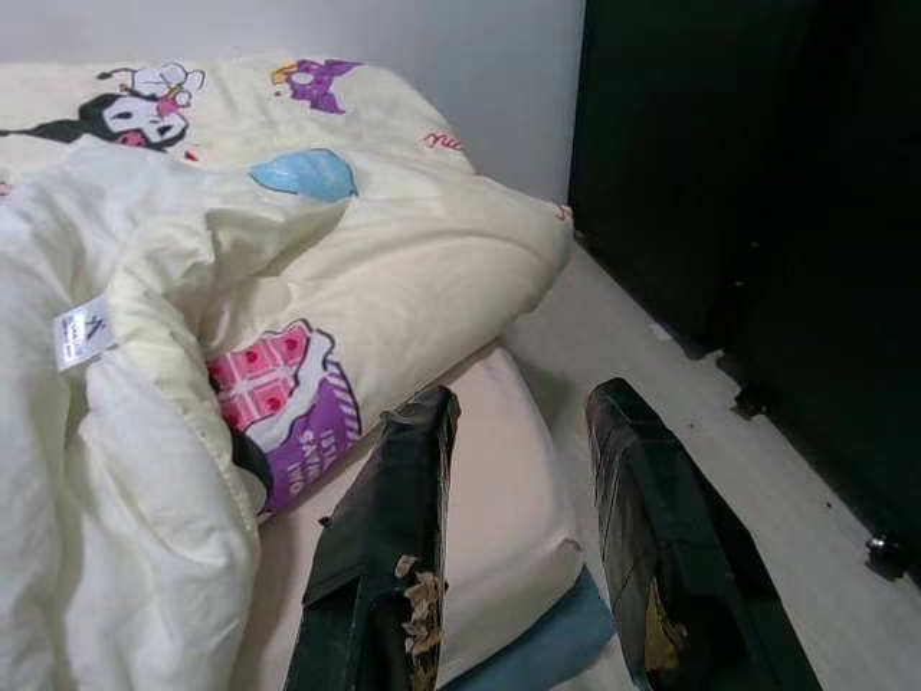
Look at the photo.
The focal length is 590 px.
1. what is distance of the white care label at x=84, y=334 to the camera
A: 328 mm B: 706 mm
A
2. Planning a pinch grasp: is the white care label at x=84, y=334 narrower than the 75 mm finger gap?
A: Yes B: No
A
